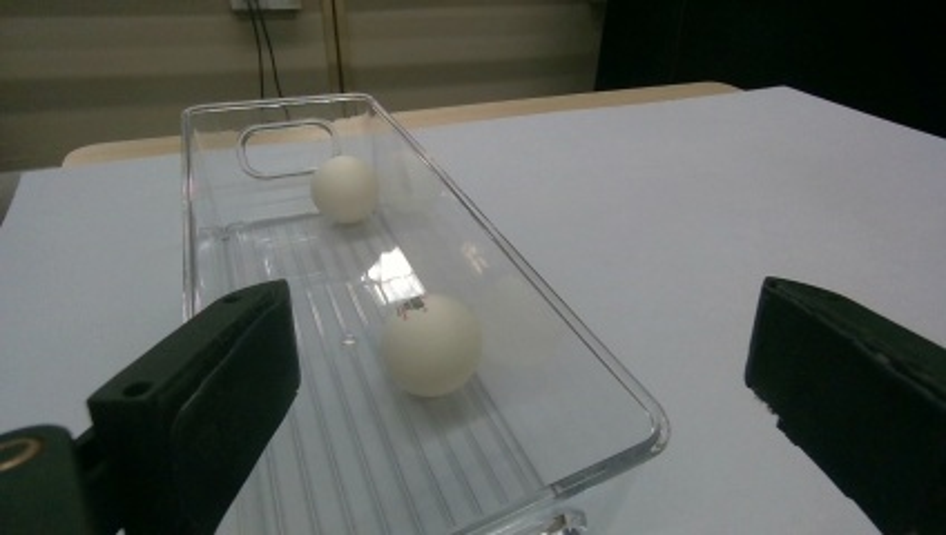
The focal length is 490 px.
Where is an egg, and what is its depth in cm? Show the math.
Location: (431, 337)
Edge pixels: (431, 295), (431, 395)
Size in pixels = 395 − 295 = 100 px
True size ≈ 3.8 cm
Depth = focal length × true size ÷ size in pixels = 490 × 3.8 ÷ 100 = 18.6 cm
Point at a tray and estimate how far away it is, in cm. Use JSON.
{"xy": [389, 462], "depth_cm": 18.2}
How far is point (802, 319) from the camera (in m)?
0.075
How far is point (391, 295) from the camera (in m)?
0.255
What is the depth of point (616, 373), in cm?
12.7
